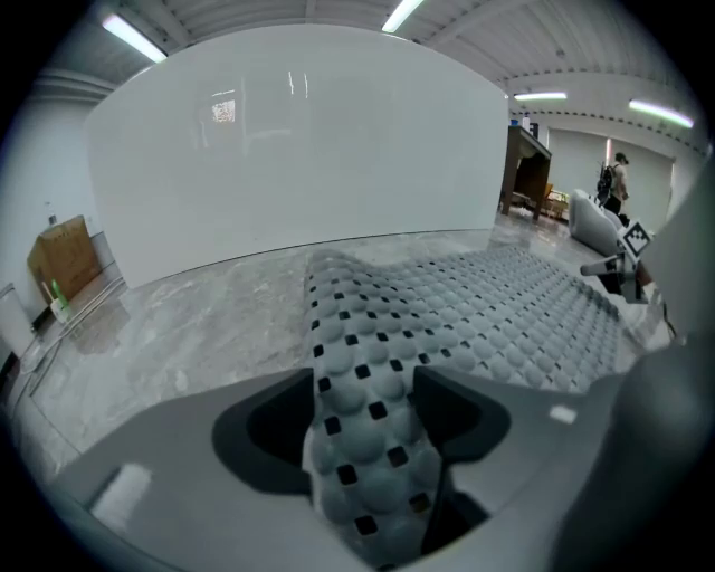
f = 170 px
1. I'd like the distance from the camera to pixel 358,221. In m, please. Reply in plain English.
0.419 meters from the camera.
2. Quick one: pixel 496,174 nearer the lens than pixel 346,131? (Y/N)
N.
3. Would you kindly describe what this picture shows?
A wide-angle view from a gripper shows its jaws around a grey, bumpy mat with square holes, with a marble-like floor, a large glossy white panel and a person standing in the background on the right.
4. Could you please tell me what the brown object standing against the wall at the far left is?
A brown cardboard-like box or panel
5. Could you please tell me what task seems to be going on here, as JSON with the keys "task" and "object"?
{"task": "gripping or moving a flexible mat with a gripper", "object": "grey bumpy mat with square holes"}
6. Estimate the distance between the camera and pixel 264,337. In m, please. Reply in plain English.
Approximately 0.169 meters.
7. I'd like the distance from the camera to the tall white curved wall at pixel 302,156. In m, please. Reply in plain English.
Around 0.301 meters.
